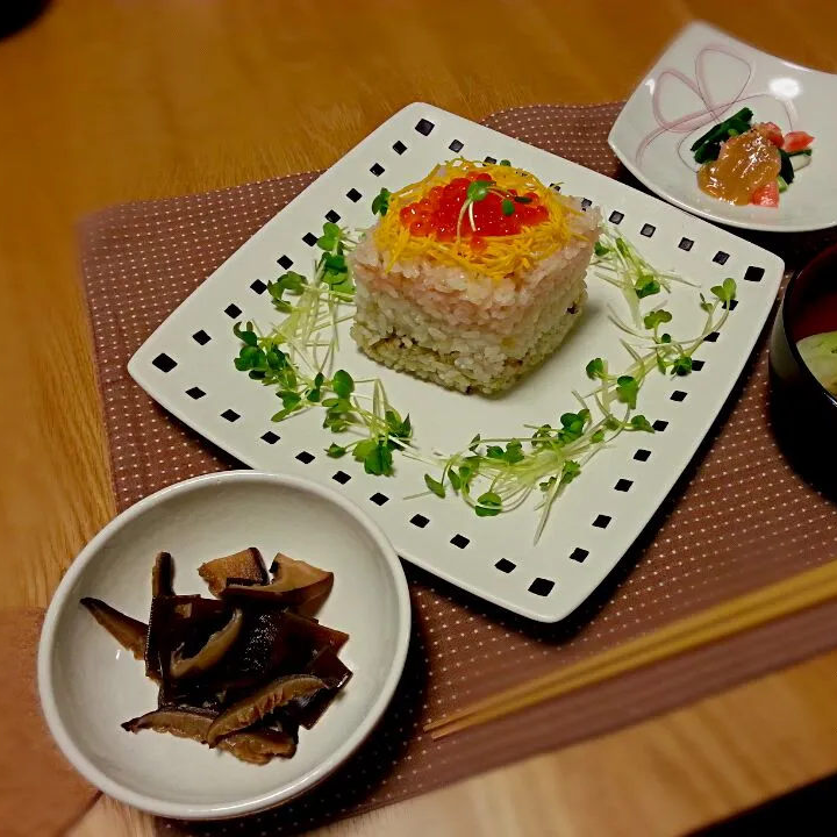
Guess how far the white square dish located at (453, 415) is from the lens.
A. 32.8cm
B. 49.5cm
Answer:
B
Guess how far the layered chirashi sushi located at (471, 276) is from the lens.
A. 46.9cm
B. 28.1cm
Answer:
A
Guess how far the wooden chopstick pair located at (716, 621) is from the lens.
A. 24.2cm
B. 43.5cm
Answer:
B
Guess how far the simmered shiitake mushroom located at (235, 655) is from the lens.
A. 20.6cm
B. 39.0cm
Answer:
B
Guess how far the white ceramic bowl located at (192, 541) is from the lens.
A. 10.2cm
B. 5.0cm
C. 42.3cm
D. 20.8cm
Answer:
C
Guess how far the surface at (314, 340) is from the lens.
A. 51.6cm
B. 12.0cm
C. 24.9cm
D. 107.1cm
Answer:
A
